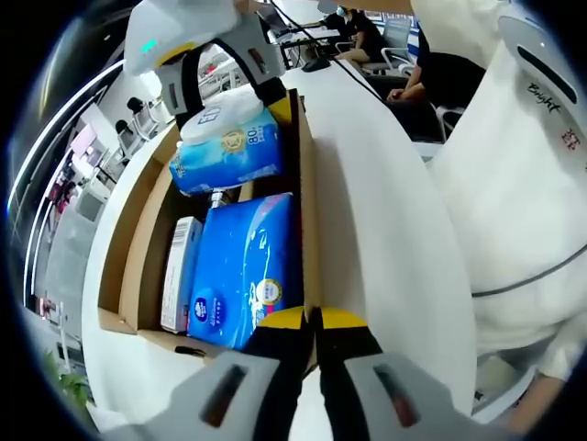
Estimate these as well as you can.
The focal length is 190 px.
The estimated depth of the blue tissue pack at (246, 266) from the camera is 140 millimeters.
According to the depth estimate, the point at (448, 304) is 135 millimeters from the camera.
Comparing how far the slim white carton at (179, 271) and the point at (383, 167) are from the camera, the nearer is the slim white carton at (179, 271).
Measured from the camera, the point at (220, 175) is 142 millimeters away.
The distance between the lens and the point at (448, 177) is 195 millimeters.
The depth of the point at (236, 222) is 164 millimeters.
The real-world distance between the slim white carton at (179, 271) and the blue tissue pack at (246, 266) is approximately 73 millimeters.
